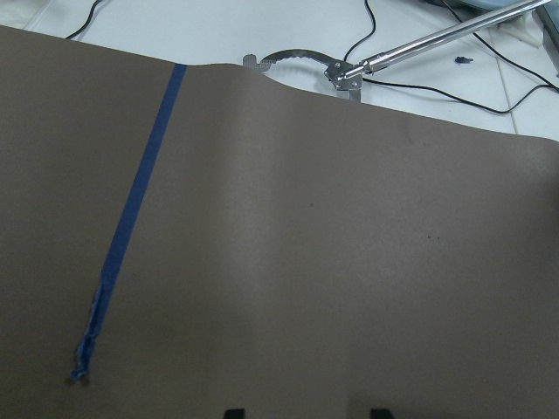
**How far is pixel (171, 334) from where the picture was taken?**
23.7 centimeters.

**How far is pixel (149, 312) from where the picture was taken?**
24.0 centimeters.

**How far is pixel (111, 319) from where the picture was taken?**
23.4 centimeters.

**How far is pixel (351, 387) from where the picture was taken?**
24.0 centimeters.

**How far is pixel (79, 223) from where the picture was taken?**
26.0 centimeters.

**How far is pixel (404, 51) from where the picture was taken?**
52.5 centimeters.

